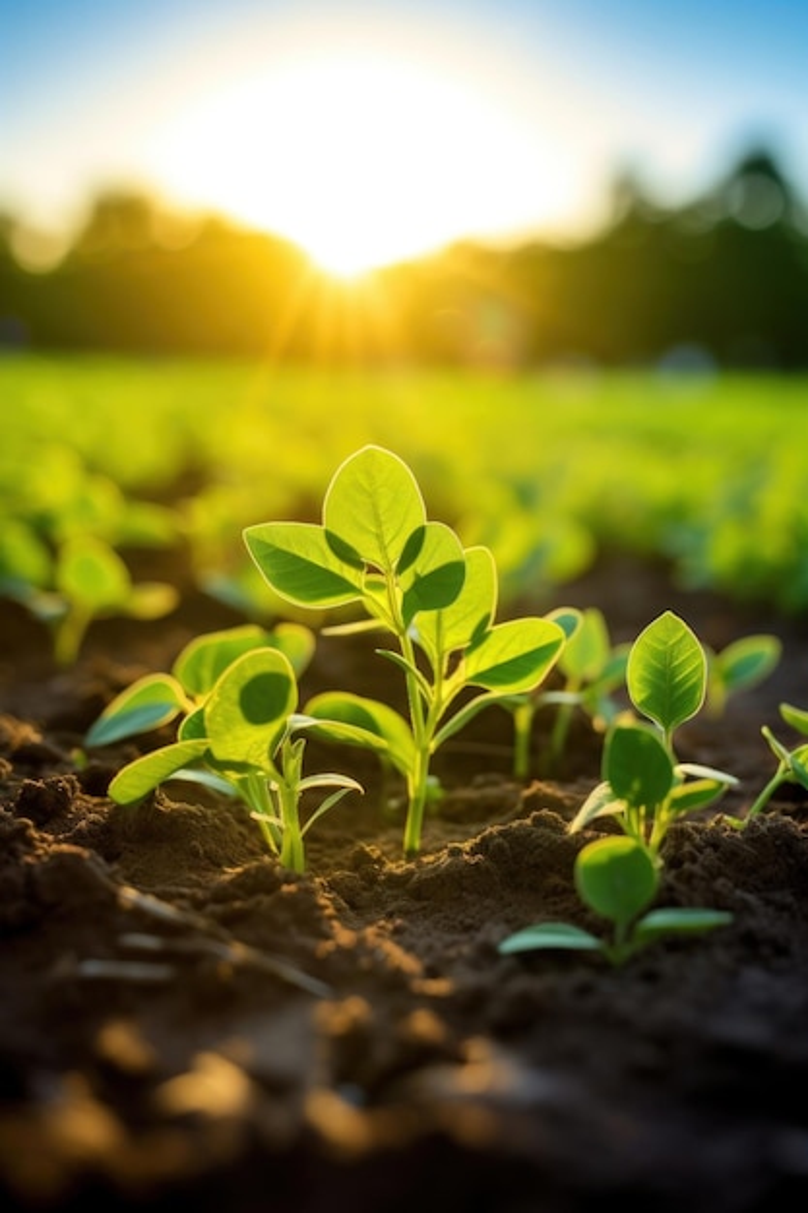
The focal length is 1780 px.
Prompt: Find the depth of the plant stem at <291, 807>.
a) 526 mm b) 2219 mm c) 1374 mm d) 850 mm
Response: a

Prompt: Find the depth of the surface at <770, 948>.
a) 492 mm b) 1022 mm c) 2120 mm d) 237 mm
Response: a

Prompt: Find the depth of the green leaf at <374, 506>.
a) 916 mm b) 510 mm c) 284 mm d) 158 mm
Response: b

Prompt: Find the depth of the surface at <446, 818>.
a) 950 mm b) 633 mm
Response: b

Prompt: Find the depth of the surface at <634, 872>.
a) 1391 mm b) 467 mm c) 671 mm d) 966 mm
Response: b

